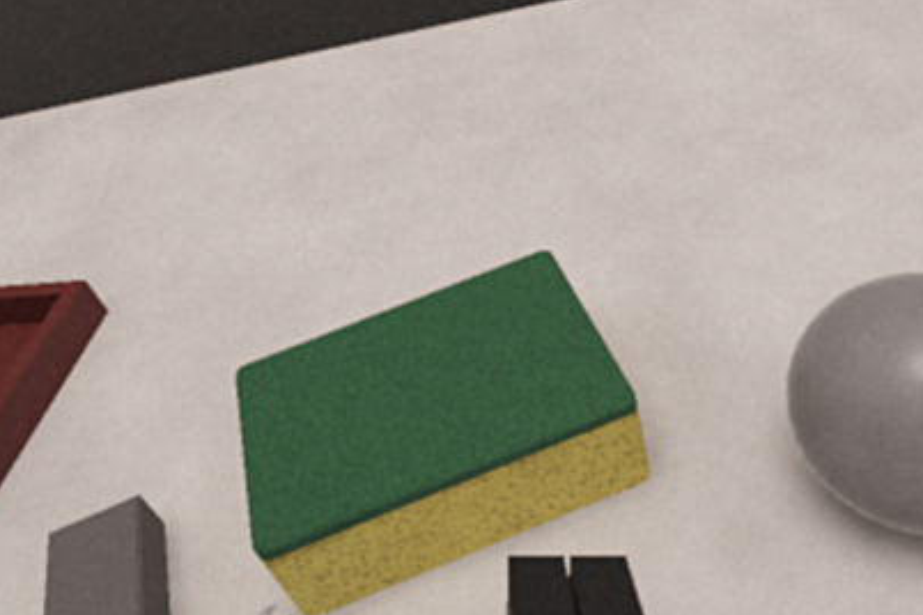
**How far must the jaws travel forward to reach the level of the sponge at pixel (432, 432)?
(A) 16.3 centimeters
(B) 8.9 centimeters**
B

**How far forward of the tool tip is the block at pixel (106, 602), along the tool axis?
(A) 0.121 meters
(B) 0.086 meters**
B

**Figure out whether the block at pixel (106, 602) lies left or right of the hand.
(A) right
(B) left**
B

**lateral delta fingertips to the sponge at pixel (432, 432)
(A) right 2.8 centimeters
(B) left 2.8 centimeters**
B

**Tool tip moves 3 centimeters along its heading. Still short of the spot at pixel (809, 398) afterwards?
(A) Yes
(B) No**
A

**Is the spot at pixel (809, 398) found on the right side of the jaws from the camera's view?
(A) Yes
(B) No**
A

